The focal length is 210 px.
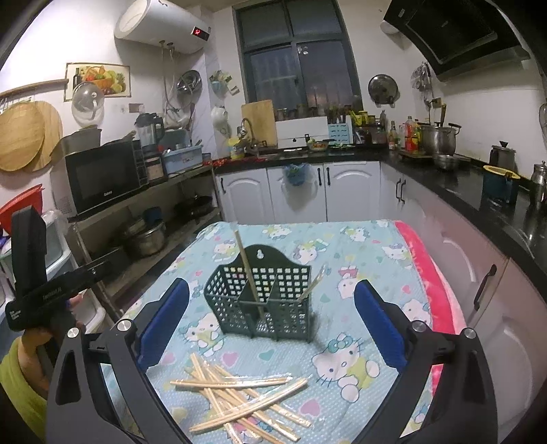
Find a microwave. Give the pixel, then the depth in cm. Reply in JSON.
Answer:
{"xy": [103, 178], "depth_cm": 69.6}

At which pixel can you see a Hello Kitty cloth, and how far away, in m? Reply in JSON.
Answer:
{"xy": [359, 246], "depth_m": 0.579}

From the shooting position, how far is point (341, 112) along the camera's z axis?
5.494 ft

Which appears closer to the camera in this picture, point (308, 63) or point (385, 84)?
point (385, 84)

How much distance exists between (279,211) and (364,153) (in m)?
0.78

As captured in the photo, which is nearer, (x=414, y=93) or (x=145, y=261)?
(x=145, y=261)

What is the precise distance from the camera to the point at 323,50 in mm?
1520

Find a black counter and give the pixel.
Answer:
(462,184)

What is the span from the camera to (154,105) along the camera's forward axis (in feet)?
4.29

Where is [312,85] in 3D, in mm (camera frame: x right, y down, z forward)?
(401, -1374, 1722)

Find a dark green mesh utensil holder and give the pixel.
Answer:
[263,301]

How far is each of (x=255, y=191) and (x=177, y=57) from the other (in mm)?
1570

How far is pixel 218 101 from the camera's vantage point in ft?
5.81

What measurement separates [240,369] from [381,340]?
30.8 cm

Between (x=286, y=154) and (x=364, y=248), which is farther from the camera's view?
(x=286, y=154)

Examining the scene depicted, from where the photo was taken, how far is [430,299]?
1.066ft

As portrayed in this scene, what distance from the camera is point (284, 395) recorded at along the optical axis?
22.6 centimetres

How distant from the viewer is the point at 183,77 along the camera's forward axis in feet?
4.68

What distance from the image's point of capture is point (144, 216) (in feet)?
3.63

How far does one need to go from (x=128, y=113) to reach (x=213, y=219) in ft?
3.64

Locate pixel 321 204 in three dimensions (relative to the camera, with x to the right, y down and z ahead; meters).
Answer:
(0.366, -0.149, 1.512)
